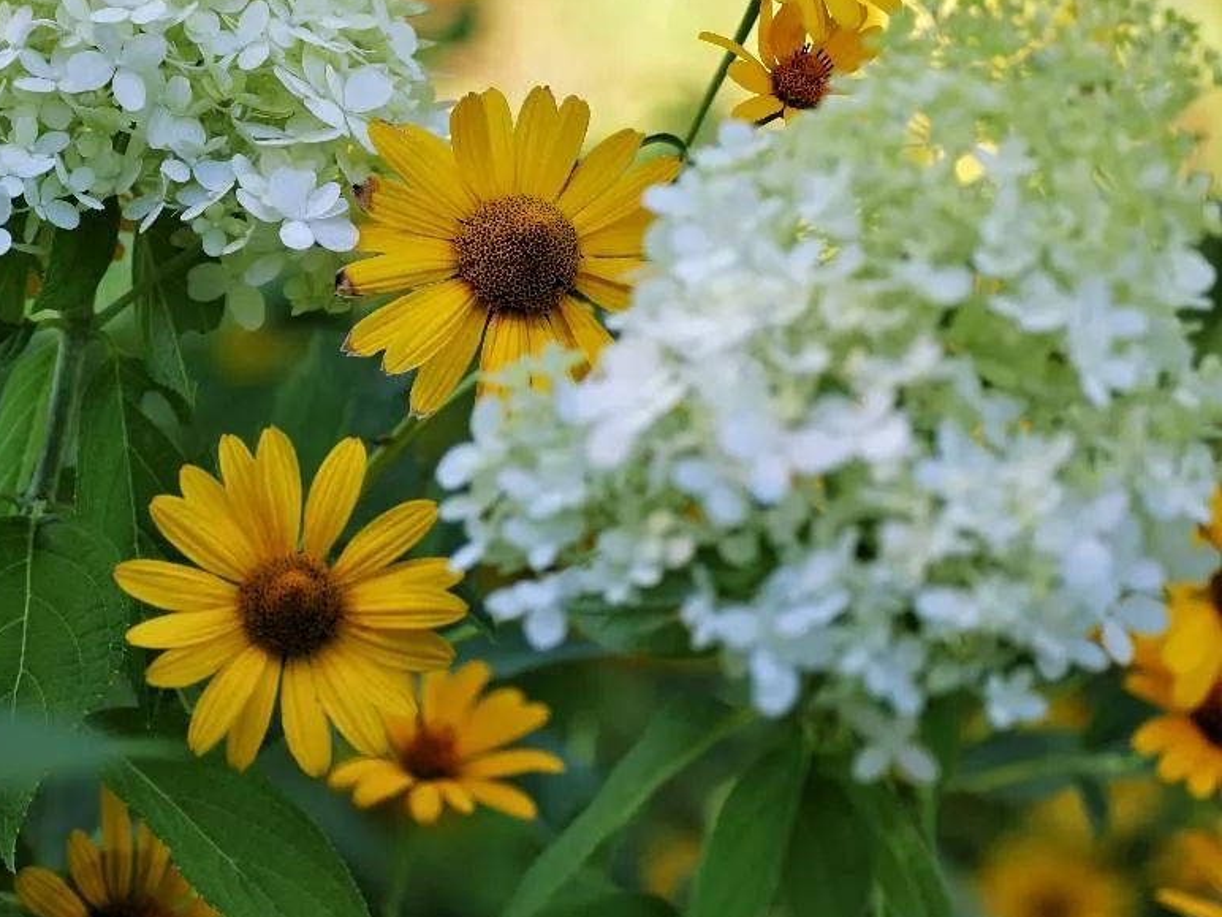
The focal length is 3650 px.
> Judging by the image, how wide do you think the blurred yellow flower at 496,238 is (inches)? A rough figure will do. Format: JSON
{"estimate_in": 3}
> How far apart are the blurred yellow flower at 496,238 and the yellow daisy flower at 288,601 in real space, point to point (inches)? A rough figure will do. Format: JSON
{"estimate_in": 3}
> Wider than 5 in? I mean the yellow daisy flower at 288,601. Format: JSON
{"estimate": false}
